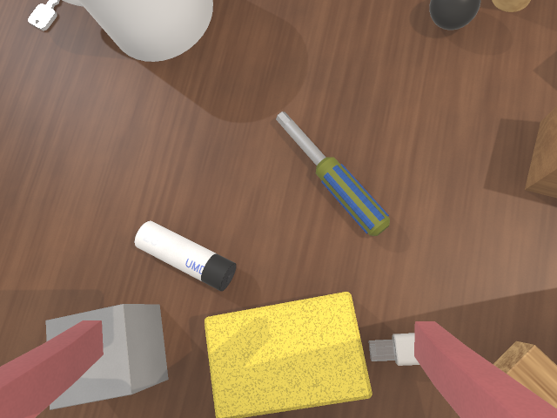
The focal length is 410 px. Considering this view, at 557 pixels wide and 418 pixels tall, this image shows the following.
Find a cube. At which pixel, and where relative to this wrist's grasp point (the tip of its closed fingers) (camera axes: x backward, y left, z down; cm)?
(123, 356), offset (-11.0, 8.2, 4.5)

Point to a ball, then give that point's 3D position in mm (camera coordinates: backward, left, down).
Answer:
[453, 12], at (-278, -118, -133)

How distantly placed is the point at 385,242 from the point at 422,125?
0.088 metres

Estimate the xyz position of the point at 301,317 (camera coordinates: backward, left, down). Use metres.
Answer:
(-0.237, -0.013, 0.063)

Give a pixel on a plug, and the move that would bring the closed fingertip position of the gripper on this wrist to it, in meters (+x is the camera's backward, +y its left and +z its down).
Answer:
(394, 349), offset (-0.123, -0.076, 0.045)

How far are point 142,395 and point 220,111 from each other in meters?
0.210

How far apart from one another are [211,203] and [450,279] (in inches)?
6.72

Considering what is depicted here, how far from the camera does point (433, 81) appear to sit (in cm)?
29.6

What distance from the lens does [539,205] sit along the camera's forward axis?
26.5 centimetres

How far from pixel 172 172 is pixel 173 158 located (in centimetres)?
1.2

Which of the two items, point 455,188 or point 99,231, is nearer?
point 455,188

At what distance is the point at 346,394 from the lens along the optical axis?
0.224 m

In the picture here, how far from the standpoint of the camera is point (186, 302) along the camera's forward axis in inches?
11.30

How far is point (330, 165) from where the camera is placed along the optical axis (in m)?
0.275

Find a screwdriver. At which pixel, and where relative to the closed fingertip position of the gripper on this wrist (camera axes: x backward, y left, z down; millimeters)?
[340,183], offset (-147, -48, -56)

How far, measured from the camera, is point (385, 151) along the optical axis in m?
0.289

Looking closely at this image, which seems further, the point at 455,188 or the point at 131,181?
the point at 131,181

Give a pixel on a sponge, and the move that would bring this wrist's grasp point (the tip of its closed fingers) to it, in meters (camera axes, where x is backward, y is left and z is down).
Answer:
(286,357), offset (-0.109, -0.011, 0.045)

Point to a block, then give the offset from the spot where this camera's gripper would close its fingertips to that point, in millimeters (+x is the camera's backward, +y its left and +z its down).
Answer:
[531,370], offset (-97, -142, 48)

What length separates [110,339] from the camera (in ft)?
0.780

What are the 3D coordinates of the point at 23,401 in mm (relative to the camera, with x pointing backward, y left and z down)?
(-91, 56, 42)

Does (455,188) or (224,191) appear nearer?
(455,188)

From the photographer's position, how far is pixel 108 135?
1.076 feet
